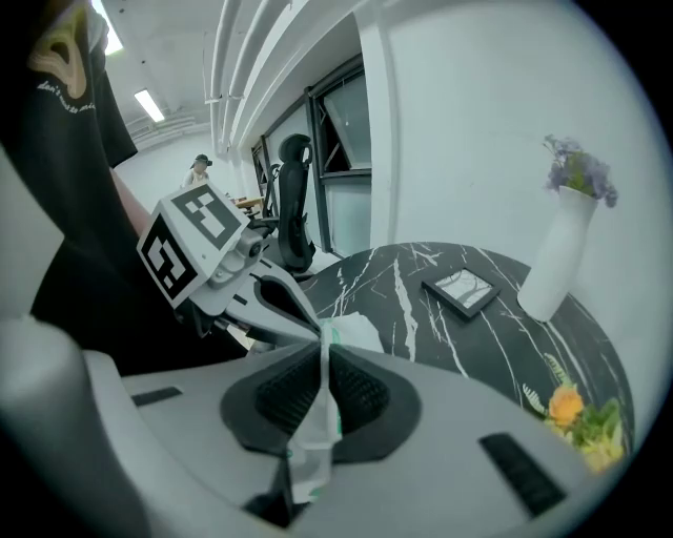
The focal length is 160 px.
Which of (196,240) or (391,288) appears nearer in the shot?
(196,240)

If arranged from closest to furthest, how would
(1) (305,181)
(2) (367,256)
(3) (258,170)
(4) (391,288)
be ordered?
1. (4) (391,288)
2. (2) (367,256)
3. (1) (305,181)
4. (3) (258,170)

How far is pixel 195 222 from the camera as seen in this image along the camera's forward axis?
0.302 ft

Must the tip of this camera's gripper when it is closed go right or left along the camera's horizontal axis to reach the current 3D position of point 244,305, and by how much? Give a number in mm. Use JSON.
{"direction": "left", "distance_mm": 71}

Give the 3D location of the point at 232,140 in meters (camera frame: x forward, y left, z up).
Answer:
(2.388, 1.968, 2.581)

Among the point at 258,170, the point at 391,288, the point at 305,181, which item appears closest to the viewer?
the point at 391,288

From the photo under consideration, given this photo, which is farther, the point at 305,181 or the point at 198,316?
the point at 305,181

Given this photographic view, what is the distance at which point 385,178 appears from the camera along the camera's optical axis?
60.4 cm

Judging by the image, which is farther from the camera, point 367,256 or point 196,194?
point 367,256

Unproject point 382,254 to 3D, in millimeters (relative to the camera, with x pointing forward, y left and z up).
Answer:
(421, -143, 35)

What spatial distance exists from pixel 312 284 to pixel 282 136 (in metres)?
2.343

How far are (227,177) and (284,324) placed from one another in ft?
13.979

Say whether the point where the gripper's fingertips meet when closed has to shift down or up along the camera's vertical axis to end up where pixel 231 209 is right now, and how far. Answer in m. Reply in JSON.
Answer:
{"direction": "up", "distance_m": 0.110}

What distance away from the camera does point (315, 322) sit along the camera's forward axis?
0.581ft

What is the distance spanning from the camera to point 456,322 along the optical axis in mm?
211

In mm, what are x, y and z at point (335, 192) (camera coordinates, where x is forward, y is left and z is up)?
(1426, -55, 713)

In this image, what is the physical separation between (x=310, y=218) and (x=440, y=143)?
1.616 meters

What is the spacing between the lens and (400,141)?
508mm

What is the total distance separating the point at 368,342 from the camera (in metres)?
0.161

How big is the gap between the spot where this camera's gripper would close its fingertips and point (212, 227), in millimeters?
121

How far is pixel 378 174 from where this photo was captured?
2.047 feet

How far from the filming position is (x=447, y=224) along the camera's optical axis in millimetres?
501

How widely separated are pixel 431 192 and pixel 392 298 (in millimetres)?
490

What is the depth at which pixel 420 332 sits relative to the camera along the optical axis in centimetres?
20.9

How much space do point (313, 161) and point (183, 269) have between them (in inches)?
63.38

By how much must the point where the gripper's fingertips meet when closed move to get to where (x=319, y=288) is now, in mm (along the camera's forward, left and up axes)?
(218, 16, 9)

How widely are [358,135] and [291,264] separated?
1.206m
